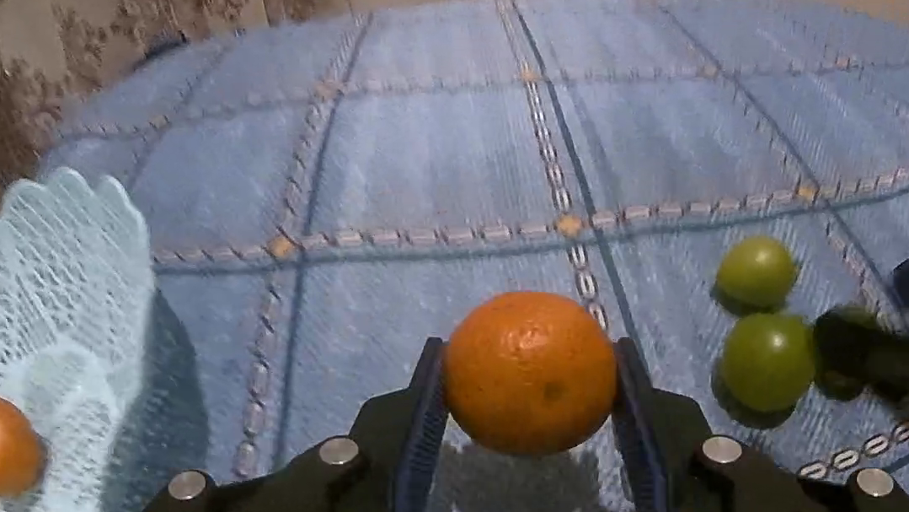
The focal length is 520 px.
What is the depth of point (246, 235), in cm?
21.3
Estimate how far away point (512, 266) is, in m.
0.21
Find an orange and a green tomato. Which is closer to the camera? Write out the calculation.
Orange: at (529, 365), depth ≈ 9.8 cm
Green tomato: at (767, 365), depth ≈ 14.8 cm
Compare the depths: 9.8 < 14.8
Closer to the camera: orange
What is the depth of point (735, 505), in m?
0.06
